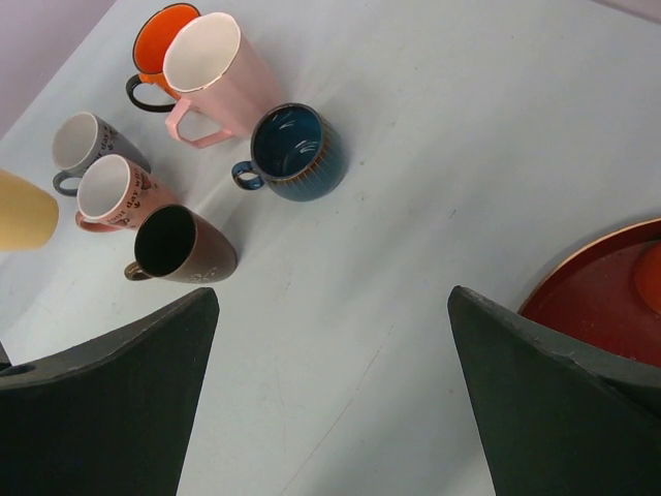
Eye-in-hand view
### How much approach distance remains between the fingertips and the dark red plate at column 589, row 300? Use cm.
8.1

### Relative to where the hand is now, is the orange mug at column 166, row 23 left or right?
left

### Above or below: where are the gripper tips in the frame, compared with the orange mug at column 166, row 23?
below

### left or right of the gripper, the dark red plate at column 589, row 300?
right

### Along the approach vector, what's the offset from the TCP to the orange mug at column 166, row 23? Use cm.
39.8

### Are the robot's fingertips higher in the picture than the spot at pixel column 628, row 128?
no

